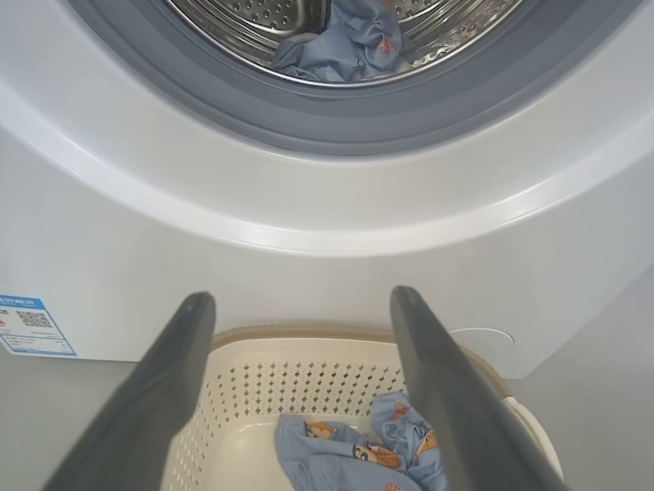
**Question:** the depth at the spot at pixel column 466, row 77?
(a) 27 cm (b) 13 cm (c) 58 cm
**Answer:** a

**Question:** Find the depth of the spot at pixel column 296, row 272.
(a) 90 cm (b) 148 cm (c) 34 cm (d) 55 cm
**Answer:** c

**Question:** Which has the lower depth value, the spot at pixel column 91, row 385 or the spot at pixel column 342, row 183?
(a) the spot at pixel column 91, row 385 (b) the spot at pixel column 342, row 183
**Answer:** b

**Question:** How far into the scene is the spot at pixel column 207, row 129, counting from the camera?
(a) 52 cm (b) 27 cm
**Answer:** b

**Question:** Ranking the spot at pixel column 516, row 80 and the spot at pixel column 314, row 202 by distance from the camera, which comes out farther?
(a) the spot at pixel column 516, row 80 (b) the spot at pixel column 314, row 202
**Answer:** b

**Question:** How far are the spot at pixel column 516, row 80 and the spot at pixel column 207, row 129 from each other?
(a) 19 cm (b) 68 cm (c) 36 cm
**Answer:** a

